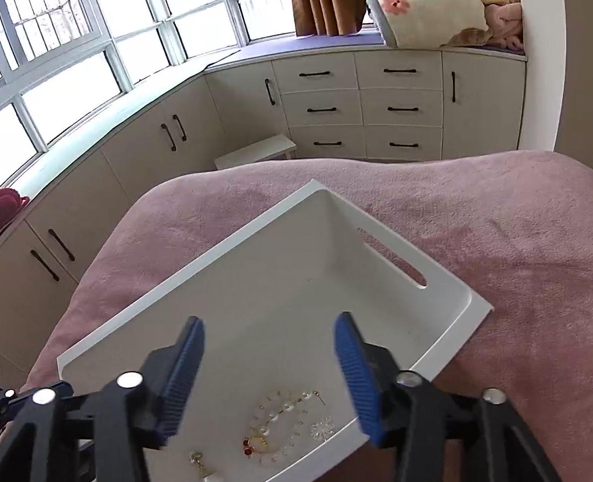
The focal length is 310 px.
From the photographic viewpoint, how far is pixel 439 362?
5.81 inches

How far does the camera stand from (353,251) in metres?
0.278

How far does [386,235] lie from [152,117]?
109.2 cm

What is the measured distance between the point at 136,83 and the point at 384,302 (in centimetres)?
197.0

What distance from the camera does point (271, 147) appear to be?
51.33 inches

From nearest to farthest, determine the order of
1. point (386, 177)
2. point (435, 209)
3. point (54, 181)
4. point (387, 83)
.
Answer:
1. point (435, 209)
2. point (386, 177)
3. point (54, 181)
4. point (387, 83)

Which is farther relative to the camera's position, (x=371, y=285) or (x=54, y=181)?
(x=54, y=181)

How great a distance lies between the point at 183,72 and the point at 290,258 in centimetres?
148.3

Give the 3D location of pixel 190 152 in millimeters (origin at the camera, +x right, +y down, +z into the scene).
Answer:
(-455, -389, 1228)

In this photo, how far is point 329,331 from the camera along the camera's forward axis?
0.903 ft

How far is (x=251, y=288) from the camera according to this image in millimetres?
270

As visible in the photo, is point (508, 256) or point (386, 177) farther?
point (386, 177)

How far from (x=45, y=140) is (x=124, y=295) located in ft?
4.446

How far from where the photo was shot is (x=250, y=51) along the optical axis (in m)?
1.330

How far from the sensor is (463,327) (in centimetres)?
15.7

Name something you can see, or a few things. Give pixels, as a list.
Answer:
- beaded pearl bracelet (278, 428)

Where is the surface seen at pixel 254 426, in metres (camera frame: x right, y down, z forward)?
(-0.033, 0.160, 0.225)

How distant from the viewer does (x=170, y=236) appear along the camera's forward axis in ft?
1.277
